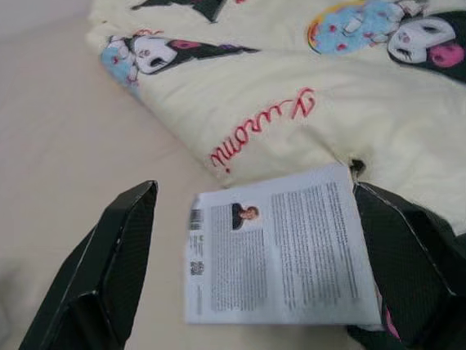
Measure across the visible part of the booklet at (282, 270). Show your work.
True span ~ 14.1 cm
Endpoints: (282, 177), (282, 323)
Span in pixels = 323 - 177 = 146 px
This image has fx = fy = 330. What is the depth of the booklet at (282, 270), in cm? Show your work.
Depth = focal length * true span / span in pixels = 330 * 14.1 / 146 = 31.9 cm
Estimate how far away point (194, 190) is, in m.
0.461
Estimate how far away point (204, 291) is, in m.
0.362
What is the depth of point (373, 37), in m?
0.488
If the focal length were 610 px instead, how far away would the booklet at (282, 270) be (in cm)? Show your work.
Depth = focal length * true span / span in pixels = 610 * 14.1 / 146 = 58.9 cm
